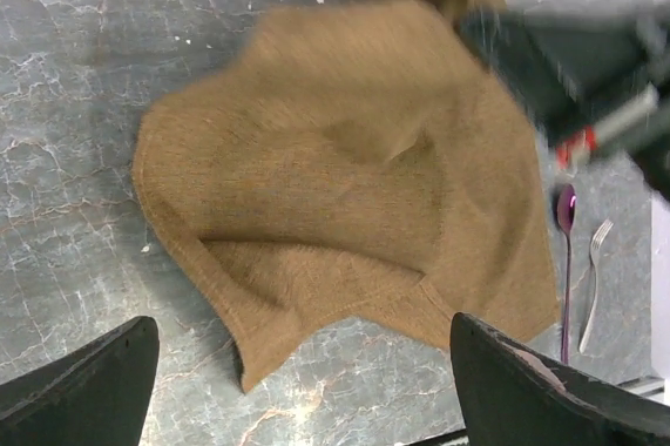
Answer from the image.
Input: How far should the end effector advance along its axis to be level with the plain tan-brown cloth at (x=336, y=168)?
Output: 20.6 cm.
